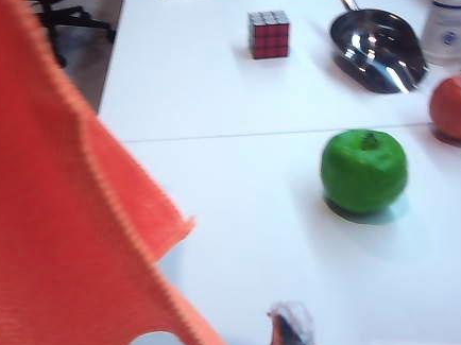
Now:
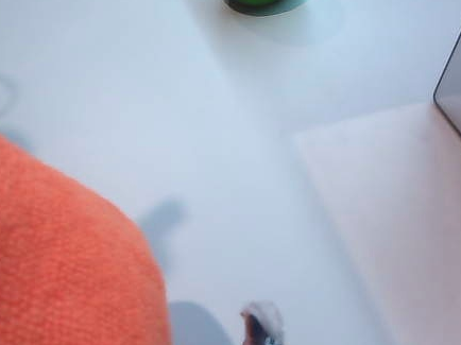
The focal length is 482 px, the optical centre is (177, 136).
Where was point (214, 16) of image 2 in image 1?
[313, 210]
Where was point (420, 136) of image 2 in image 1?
out of view
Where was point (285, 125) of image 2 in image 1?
[365, 330]
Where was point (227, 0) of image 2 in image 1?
[327, 199]
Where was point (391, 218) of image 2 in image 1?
out of view
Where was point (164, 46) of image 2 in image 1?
[266, 225]
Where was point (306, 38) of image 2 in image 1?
[393, 254]
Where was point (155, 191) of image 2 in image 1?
out of view
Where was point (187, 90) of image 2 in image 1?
[281, 272]
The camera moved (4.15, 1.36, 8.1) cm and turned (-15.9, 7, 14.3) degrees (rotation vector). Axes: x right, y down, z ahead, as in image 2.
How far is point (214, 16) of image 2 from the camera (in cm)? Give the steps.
In image 1: (313, 210)
Lens distortion: small
Without the rotation = (313, 210) rotated by (15.9, -7, -14.3) degrees = (249, 48)
Shift in x = 249 − 214 = 35 px
Pixels from centre = 249 − 177 = 72 px
Depth = (focal length × move right − pixels from centre × move ahead) ÷ shift = (482 × 4.15 − 72 × 8.1) ÷ 35 = (2000.3 − 583.2) ÷ 35 = 1417.1 ÷ 35 = 40.5 cm
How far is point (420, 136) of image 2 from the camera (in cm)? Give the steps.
In image 1: out of view, so can't triangulate
Estimated depth ≈ 30.3 cm
